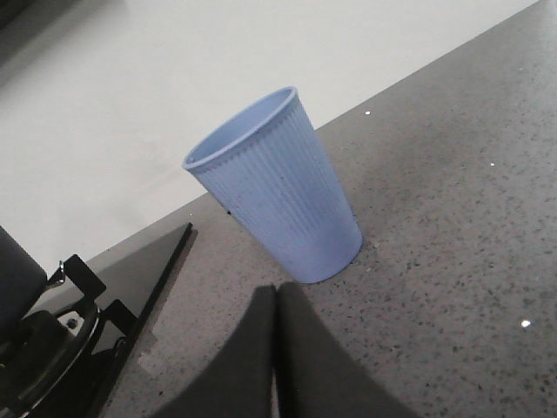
Input: How far is the light blue cup located at (274, 186) in front of your fingers, counting only the direction they point? Use millimeters. Format: JSON
Output: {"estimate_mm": 119}
